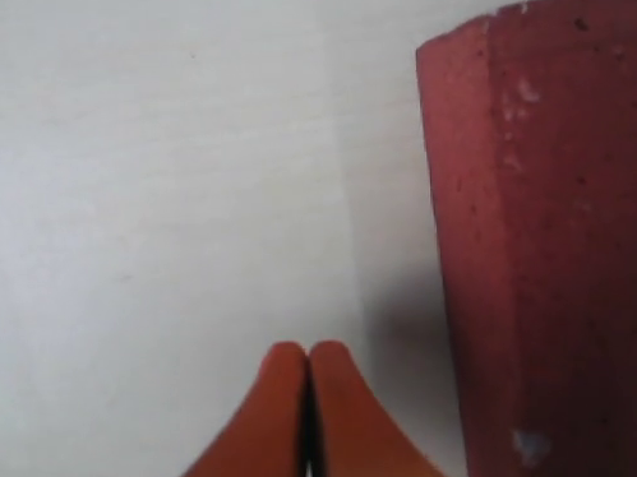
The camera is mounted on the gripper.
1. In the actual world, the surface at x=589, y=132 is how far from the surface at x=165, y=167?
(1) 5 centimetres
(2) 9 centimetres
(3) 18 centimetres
2
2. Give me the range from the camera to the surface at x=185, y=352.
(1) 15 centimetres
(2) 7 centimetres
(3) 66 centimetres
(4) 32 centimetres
1
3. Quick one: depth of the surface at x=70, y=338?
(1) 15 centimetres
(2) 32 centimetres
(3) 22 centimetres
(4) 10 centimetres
1
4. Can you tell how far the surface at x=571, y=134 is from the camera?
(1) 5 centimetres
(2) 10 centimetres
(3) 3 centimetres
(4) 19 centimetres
2
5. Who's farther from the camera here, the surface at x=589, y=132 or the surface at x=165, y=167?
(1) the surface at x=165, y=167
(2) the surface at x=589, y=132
1
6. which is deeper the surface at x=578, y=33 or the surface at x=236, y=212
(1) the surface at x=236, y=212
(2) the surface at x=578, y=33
1
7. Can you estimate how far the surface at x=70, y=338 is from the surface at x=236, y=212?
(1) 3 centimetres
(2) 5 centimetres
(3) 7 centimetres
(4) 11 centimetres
2
